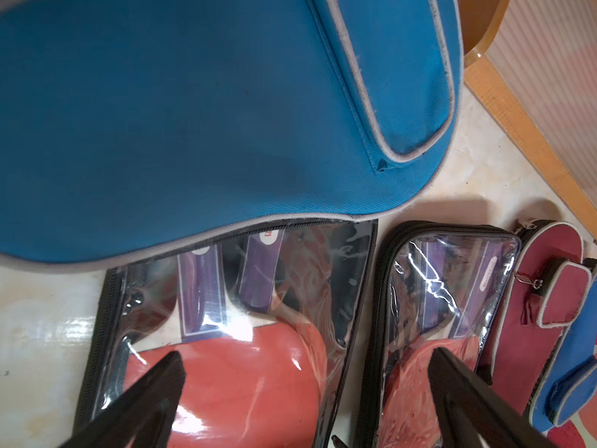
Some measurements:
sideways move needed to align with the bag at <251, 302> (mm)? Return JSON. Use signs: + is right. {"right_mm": -34}
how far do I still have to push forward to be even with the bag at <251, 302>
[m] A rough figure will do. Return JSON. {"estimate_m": 0.06}
